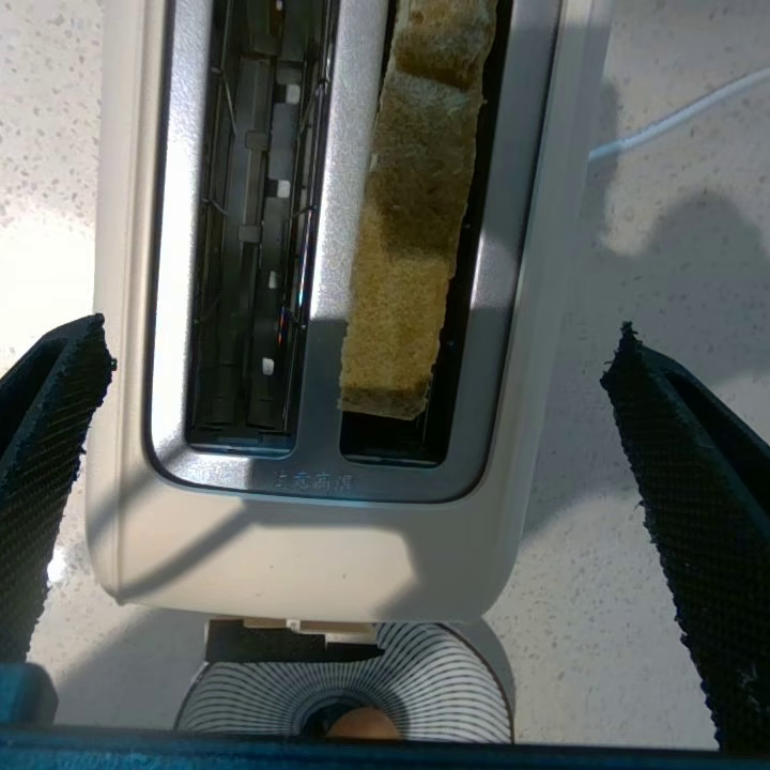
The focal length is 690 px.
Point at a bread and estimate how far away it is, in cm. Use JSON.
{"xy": [421, 201], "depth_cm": 13.5}
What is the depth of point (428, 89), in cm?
12.7
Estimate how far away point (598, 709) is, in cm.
40.5
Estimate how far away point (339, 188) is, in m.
0.16
